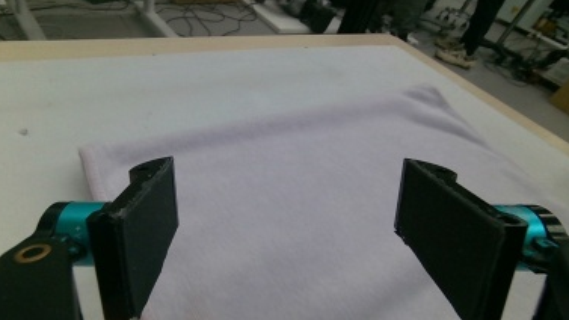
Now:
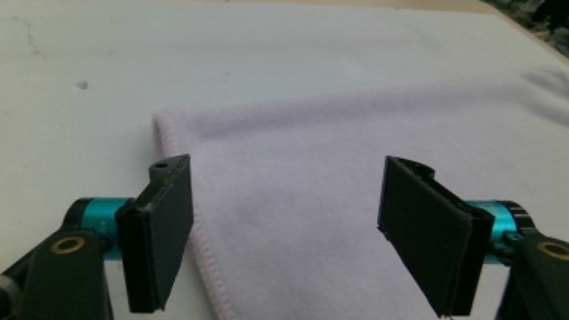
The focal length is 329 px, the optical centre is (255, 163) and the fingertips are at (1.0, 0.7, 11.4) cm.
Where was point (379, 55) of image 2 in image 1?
[285, 87]
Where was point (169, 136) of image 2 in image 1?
[91, 163]
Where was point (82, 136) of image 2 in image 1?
[22, 172]
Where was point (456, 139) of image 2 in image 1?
[343, 147]
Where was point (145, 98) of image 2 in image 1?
[78, 138]
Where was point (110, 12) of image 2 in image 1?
[50, 72]
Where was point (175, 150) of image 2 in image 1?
[97, 173]
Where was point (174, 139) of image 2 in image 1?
[95, 165]
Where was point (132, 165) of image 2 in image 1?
[66, 190]
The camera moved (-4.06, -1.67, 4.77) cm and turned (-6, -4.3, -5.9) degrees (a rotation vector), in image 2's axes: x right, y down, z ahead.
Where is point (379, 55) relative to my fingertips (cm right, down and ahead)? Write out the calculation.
Match in image 1: (285, 87)
Lens distortion: small
With the camera's turn undone = (285, 87) rotated by (6, 4.3, 5.9) degrees = (321, 54)
Shift in x = 321 - 379 = -58 px
Pixels from centre = 321 - 255 = 66 px
Depth = (focal length · move right - pixels from centre · move ahead) / shift = (329 · (-4.06) - 66 · 4.77) / (-58) = (-1335.74 - 314.82) / (-58) = -1650.56 / (-58) = 28.5 cm
Right of the camera ≈ 10.9 cm
Down from the camera ≈ -9.5 cm
Offset = (right, down, depth) - fingertips = (10.9, -9.5, 28.5) - (1.0, 0.7, 11.4) = (9.9, -10.2, 17.1) cm
Between the fingers? no
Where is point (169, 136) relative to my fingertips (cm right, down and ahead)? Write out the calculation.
Match in image 1: (91, 163)
Lens distortion: small
With the camera's turn undone = (91, 163) rotated by (6, 4.3, 5.9) degrees = (122, 114)
Shift in x = 122 - 169 = -47 px
Pixels from centre = 122 - 255 = -133 px
Depth = (focal length · move right - pixels from centre · move ahead) / shift = (329 · (-4.06) - (-133) · 4.77) / (-47) = (-1335.74 - (-634.41)) / (-47) = -701.33 / (-47) = 14.9 cm
Right of the camera = (x - centre x) · depth / focal length = (169 - 255) · 14.9 / 329 = -3.9 cm
Down from the camera = (y - centre y) · depth / focal length = (136 - 163) · 14.9 / 329 = -1.2 cm
Offset = (right, down, depth) - fingertips = (-3.9, -1.2, 14.9) - (1.0, 0.7, 11.4) = (-4.9, -1.9, 3.5) cm
Between the fingers? no
